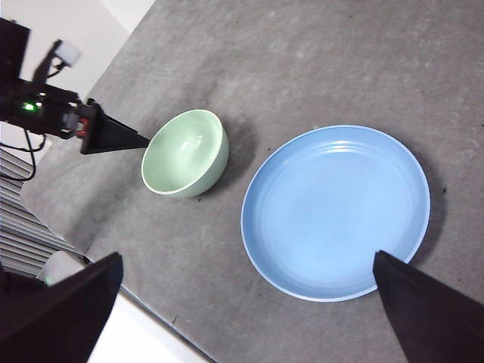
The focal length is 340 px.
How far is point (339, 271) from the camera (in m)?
0.340
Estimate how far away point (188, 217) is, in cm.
47.4
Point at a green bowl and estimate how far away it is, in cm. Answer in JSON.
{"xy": [186, 151], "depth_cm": 53.7}
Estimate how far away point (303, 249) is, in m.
0.367
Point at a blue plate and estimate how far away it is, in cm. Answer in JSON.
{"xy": [336, 211], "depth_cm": 37.1}
